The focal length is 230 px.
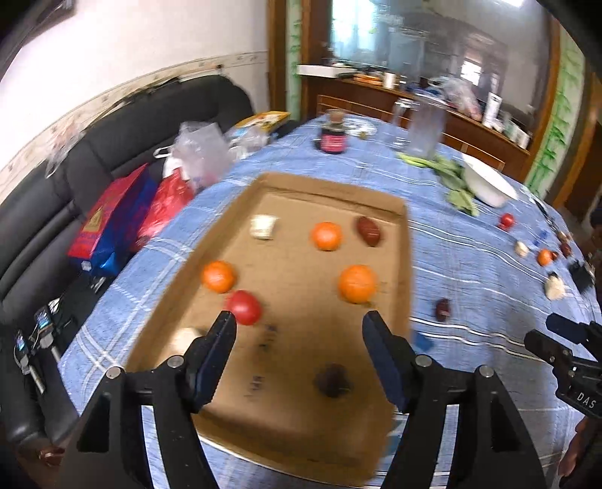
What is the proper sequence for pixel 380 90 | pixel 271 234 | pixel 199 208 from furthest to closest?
pixel 380 90 → pixel 199 208 → pixel 271 234

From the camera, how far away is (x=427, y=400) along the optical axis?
5.2 centimetres

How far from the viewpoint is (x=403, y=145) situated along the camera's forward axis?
1.454ft

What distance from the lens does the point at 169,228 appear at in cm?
27.0

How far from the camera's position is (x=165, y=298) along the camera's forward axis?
0.180 meters

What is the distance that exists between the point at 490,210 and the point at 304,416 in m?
0.475

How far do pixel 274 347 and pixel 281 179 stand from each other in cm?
21.9

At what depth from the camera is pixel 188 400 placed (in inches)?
2.29

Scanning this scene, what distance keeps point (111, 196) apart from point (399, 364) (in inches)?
31.32

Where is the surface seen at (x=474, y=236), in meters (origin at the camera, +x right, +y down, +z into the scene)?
(0.276, -0.026, 0.289)

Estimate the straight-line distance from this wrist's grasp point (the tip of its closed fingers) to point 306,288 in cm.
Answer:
9.7

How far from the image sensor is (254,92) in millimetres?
1275

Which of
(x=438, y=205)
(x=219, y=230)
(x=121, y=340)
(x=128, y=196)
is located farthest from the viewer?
(x=128, y=196)

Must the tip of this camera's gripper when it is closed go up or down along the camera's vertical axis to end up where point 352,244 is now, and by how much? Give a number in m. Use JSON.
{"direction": "up", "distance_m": 0.045}

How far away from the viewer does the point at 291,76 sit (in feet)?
3.825

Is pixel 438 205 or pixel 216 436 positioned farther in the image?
pixel 438 205

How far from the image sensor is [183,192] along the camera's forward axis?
2.079 feet

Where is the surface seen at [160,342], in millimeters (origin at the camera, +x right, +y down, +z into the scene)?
(-128, 82, 172)

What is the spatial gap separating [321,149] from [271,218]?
260mm

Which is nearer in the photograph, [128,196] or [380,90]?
[128,196]

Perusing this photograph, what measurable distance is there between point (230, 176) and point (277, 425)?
1.152 ft

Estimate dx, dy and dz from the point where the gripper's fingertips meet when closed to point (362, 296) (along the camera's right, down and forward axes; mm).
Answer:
(57, 4, 70)

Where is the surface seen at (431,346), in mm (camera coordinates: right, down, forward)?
(127, 90, 185)

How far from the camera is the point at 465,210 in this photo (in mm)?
323

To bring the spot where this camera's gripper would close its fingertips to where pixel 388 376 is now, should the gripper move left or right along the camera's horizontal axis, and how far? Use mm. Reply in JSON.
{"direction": "right", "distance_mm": 33}

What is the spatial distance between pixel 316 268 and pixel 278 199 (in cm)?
13.2

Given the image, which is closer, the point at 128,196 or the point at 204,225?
the point at 204,225
